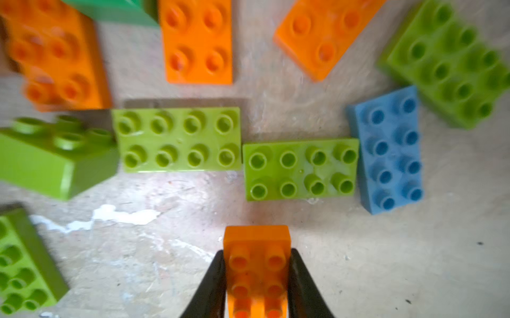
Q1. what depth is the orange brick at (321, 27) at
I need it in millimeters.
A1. 81 mm

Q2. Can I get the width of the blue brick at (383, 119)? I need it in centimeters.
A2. 3.3 cm

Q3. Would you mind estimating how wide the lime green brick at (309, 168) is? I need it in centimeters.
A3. 3.1 cm

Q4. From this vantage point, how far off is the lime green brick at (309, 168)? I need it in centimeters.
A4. 10.0 cm

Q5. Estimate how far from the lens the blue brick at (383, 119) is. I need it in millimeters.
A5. 91 mm

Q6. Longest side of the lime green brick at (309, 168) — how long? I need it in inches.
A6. 2.4 in

